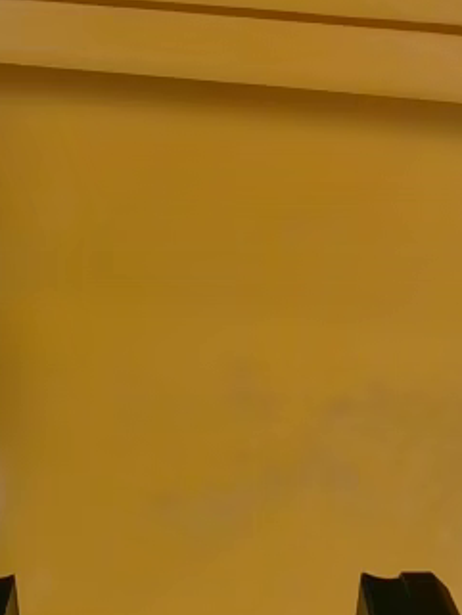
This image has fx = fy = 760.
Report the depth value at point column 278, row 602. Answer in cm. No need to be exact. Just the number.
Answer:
31
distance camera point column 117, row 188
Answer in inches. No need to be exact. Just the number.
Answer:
10
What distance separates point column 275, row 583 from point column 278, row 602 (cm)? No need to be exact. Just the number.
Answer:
1
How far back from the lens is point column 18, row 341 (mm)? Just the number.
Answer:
268
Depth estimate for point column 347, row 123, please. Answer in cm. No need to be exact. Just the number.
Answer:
24
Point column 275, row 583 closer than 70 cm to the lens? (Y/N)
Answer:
Y
